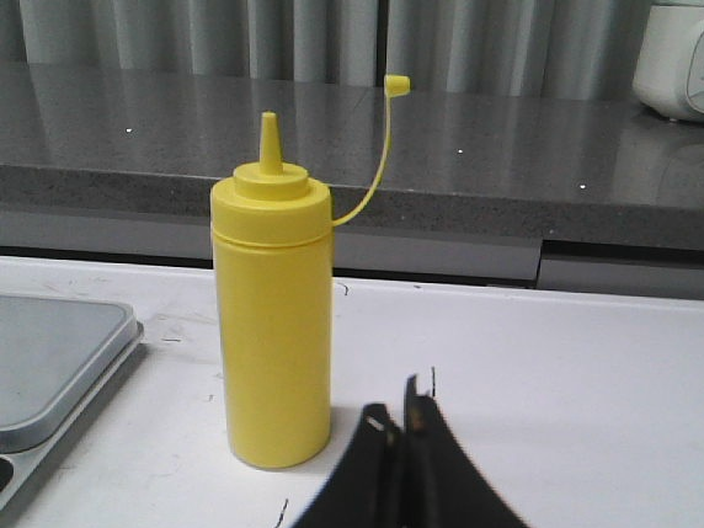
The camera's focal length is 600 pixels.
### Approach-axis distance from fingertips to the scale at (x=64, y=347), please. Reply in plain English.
Roughly 26.0 centimetres.

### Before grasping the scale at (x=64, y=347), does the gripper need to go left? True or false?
True

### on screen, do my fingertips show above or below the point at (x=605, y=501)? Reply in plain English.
In the picture, the fingertips are above the point at (x=605, y=501).

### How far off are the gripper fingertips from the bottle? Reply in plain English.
The bottle is 19.6 centimetres away.

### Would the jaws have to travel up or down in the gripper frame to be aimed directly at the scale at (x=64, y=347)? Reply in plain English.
You'd move down.

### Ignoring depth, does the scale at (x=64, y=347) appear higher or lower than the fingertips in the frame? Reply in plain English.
The scale at (x=64, y=347) is higher in the frame.

